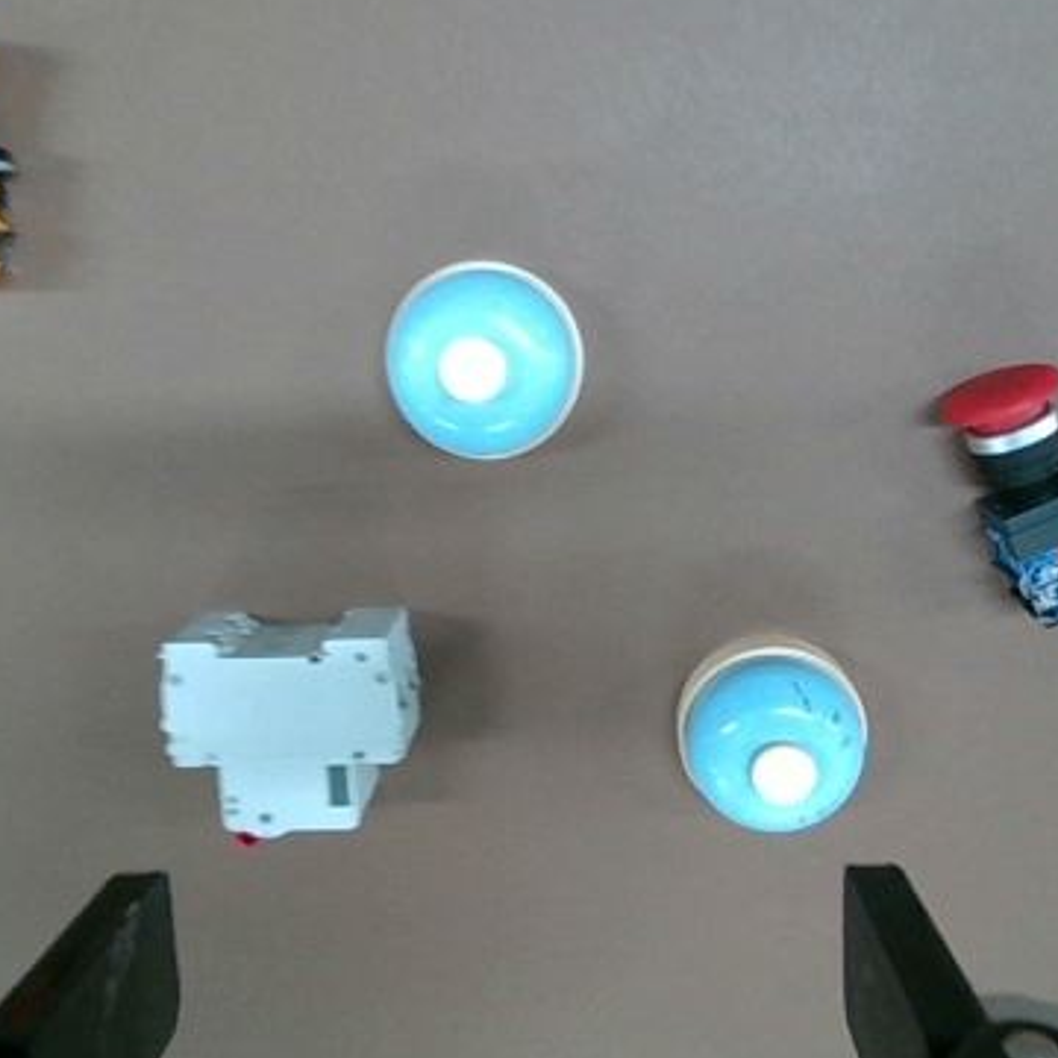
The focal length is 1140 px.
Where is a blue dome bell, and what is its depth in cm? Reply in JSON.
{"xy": [768, 739], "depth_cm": 36.1}
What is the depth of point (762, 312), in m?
0.373
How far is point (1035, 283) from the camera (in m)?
0.368
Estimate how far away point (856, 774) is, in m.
0.373
